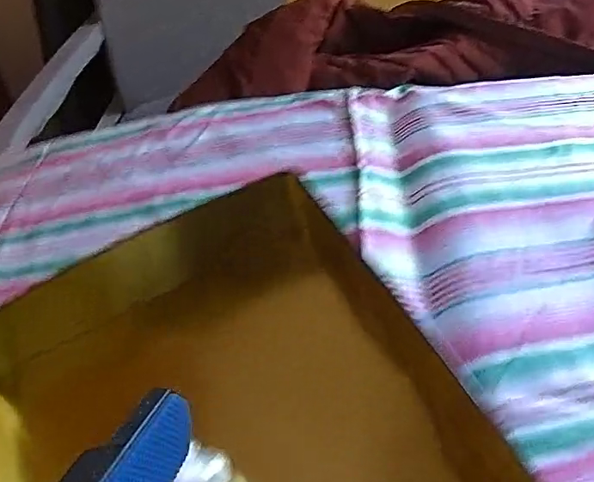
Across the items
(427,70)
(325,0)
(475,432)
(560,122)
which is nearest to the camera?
(475,432)

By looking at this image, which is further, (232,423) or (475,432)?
(232,423)

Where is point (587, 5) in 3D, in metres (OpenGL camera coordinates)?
(0.334, 0.286, -0.515)

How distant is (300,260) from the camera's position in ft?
1.124

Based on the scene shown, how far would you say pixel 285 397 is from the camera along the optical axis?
27.5 centimetres

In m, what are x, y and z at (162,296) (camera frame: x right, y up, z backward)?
(-0.091, -0.037, -0.347)

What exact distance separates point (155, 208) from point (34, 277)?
0.391ft

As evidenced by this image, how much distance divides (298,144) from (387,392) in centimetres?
24.1

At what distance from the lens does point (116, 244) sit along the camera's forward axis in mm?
322

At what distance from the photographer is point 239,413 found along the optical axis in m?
0.275

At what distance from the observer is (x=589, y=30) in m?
0.512

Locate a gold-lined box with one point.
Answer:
[315,361]

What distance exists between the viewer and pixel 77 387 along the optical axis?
12.22 inches

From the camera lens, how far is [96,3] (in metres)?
0.923

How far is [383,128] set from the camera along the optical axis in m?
0.447

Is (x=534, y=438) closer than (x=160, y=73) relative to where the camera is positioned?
Yes

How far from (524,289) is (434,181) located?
11.7cm

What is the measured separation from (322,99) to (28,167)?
335 millimetres
